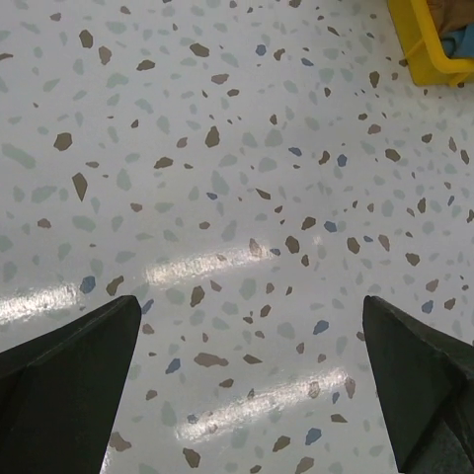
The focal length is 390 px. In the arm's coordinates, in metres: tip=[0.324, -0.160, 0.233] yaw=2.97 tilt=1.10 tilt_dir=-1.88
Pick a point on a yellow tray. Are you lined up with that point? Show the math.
Yellow tray: at (430, 66)
Spot straight below the gripper: (192, 322)
Offset right in the image ≈ 0.264 m
Offset up in the image ≈ 0.306 m
Image right, in the arm's axes = (cos(yaw), sin(yaw)) = (cos(2.97), sin(2.97)) = (-0.985, 0.171)
Image up, in the arm's axes = (-sin(yaw), cos(yaw)) = (-0.171, -0.985)
Move = offset right * image right + offset up * image up = 0.264 * (-0.985, 0.171) + 0.306 * (-0.171, -0.985) = (-0.312, -0.256) m
Goal = tip + move = (0.324, -0.160) + (-0.312, -0.256) = (0.012, -0.416) m
Length of the move = sqrt((-0.312)^2 + (-0.256)^2) = 0.404 m
Lined up (within 0.02 m)? 0.404 >= 0.02, so no
